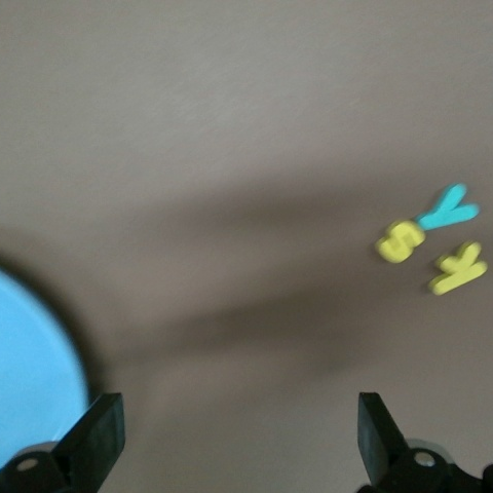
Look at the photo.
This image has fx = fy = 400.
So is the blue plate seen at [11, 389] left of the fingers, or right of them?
left
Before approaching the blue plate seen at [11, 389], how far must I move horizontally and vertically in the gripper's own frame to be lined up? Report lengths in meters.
0.157 to the left, then 0.036 down
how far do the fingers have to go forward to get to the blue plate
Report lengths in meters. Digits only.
0.090
